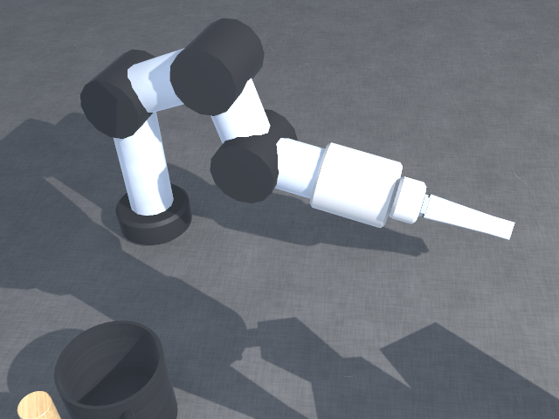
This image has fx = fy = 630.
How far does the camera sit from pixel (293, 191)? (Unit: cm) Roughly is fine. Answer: 64 cm.
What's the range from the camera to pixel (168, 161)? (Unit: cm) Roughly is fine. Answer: 91 cm.
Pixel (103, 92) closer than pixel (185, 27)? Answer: Yes.
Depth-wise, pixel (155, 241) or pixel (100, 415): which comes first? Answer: Pixel (100, 415).
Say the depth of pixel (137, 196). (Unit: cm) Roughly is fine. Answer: 75 cm.
